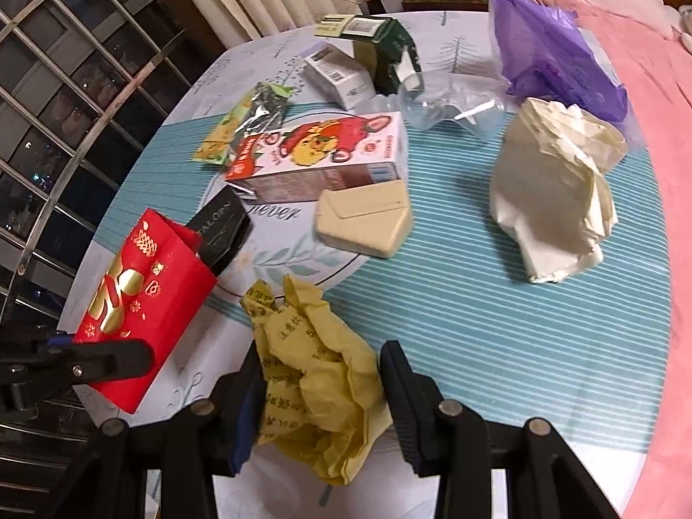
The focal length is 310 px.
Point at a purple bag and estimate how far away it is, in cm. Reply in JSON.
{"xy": [546, 57], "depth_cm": 14.9}
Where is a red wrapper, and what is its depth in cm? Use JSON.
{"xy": [155, 285], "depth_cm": 12.7}
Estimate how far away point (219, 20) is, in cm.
54.3
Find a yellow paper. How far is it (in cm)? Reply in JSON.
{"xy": [325, 415], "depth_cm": 9.5}
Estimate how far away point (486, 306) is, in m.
0.16
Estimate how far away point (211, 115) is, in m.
0.39
